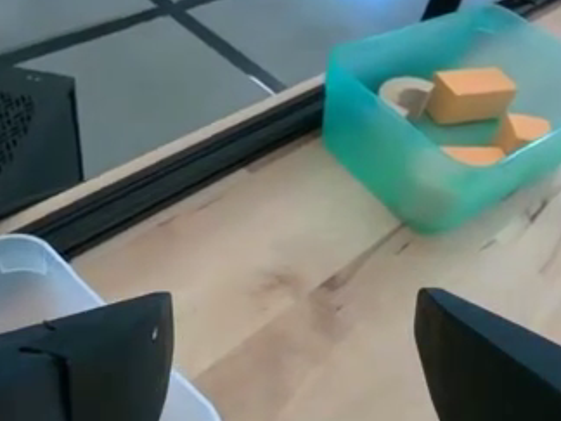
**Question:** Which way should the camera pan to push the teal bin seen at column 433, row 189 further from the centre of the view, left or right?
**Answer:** left

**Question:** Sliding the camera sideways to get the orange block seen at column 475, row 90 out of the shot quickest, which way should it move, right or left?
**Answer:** left

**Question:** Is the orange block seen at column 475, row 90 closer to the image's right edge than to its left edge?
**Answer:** yes

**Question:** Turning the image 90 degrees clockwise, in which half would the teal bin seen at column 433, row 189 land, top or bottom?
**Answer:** bottom

